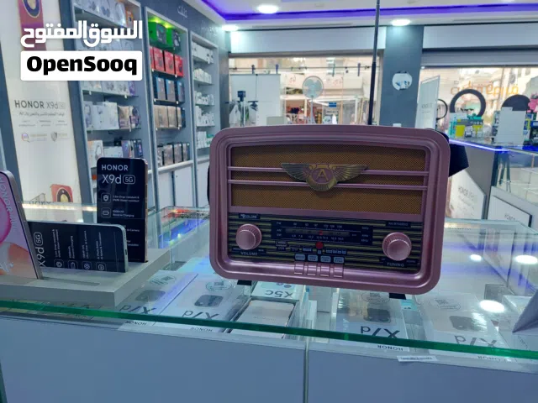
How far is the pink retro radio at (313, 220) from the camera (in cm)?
54.1
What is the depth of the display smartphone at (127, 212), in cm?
55.2
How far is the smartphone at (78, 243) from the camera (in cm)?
51.6
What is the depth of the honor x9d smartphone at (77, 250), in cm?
51.6
